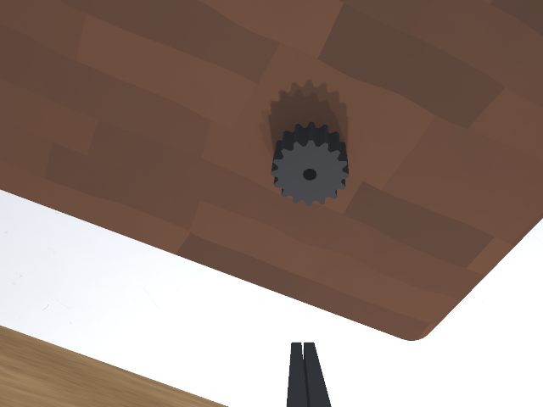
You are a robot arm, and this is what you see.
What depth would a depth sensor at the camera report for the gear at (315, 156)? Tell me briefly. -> 27.8 centimeters from the camera.
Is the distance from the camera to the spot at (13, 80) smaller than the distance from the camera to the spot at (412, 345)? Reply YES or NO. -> YES.
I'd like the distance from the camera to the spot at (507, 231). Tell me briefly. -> I'd estimate 32.5 centimeters.
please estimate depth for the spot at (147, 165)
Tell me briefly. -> Maybe 31.7 centimeters.
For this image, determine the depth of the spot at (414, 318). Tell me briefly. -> It's roughly 37.7 centimeters from the lens.
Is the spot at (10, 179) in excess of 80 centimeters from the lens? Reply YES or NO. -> NO.
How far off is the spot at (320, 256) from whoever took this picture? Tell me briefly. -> That's 34.9 centimeters.
